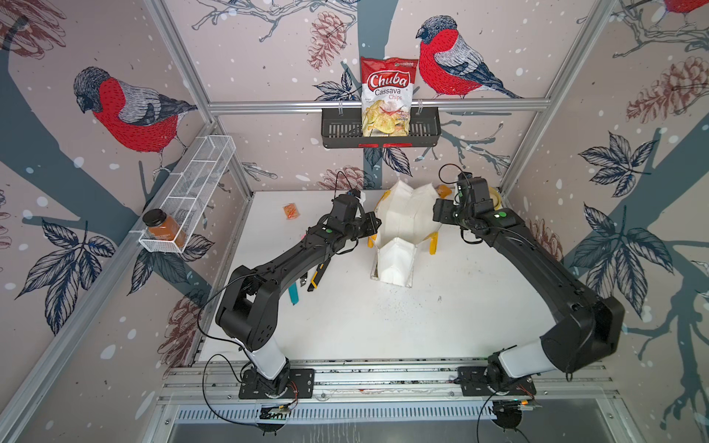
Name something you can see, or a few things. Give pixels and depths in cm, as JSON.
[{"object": "aluminium rail frame", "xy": [393, 392], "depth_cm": 73.3}, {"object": "orange snack packet", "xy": [291, 211], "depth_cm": 113.4}, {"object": "Chuba cassava chips bag", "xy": [386, 83], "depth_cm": 86.6}]
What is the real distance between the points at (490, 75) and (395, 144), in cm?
39.8
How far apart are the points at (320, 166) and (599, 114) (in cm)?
96.1
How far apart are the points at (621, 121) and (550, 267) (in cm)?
52.6
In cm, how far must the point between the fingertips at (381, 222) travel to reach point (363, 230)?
12.2
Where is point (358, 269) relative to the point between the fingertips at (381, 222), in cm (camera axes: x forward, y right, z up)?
10.9, -7.4, -17.4
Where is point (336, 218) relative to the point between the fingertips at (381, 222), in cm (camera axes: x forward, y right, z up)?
-18.7, -12.5, 1.7
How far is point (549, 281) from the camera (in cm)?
46.4
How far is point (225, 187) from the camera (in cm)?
109.5
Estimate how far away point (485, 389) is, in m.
0.730
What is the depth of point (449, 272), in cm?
96.6
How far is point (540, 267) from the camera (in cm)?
48.1
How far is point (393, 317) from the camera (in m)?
0.868
